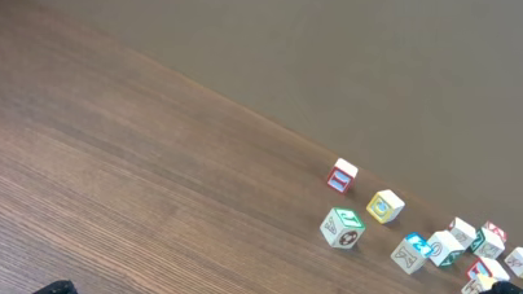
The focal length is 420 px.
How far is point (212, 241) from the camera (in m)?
0.36
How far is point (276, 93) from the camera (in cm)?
61.8
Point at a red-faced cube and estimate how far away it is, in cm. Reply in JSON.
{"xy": [344, 171], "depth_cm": 53.2}
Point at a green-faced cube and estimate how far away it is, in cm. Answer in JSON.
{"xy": [342, 227], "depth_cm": 42.7}
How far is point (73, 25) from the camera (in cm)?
59.5
